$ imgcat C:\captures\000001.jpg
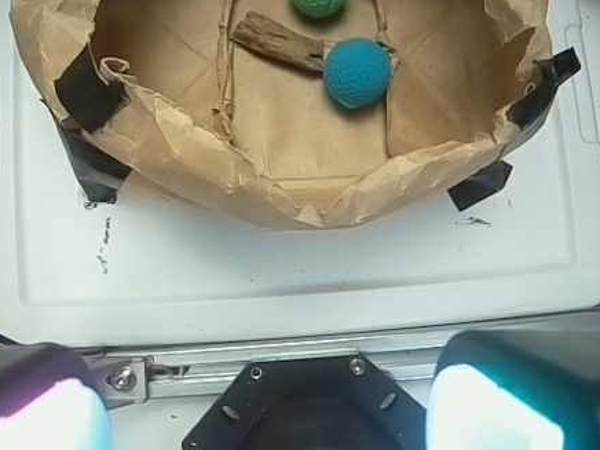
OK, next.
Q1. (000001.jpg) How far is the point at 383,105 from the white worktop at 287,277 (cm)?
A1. roughly 12.7 cm

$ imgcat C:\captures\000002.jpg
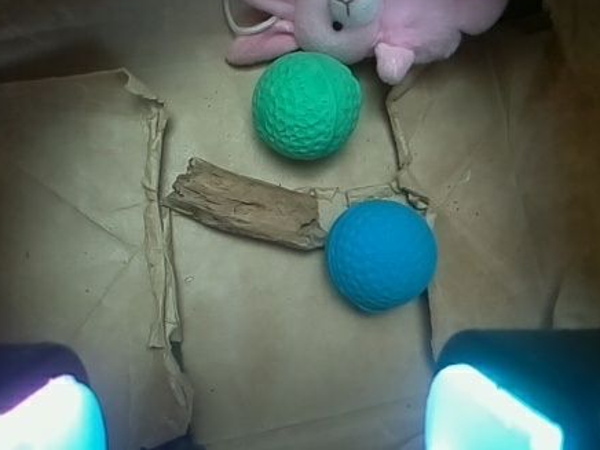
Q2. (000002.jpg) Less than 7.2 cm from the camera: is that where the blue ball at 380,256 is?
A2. no

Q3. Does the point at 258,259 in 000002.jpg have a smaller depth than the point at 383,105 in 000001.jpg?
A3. yes

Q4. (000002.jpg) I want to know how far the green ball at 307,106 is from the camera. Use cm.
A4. roughly 15.3 cm

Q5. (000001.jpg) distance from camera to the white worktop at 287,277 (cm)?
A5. roughly 29.0 cm

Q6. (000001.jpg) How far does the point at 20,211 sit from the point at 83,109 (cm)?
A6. roughly 14.7 cm

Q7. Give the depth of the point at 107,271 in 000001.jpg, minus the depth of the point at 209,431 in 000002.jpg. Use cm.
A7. 10.8 cm

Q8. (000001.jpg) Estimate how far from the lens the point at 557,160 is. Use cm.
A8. roughly 31.1 cm

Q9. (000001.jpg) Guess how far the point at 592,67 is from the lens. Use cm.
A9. roughly 32.0 cm

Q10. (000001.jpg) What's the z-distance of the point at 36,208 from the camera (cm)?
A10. roughly 28.0 cm

